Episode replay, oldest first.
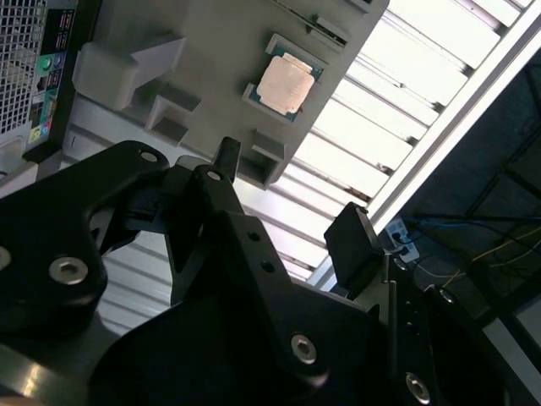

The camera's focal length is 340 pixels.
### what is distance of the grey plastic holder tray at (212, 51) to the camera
302 mm.

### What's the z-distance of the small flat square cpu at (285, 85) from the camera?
302 mm.

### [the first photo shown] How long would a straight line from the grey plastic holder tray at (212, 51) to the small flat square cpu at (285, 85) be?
73 mm.

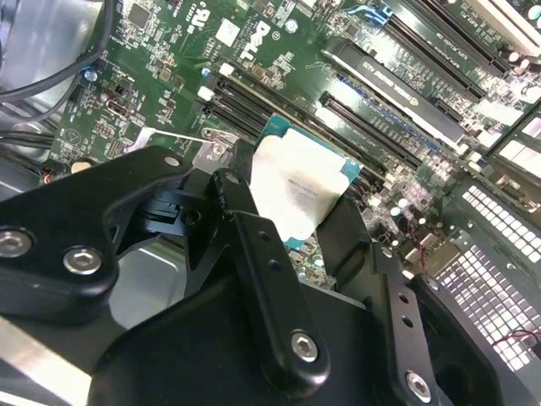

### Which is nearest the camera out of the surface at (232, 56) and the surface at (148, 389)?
The surface at (148, 389).

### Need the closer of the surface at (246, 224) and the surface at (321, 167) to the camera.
The surface at (246, 224).

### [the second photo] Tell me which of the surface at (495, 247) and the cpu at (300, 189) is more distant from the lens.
The surface at (495, 247).

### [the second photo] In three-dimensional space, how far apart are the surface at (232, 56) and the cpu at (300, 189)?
129 mm.

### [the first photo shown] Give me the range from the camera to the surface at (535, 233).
1353 mm.

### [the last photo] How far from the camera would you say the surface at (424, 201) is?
279 mm.

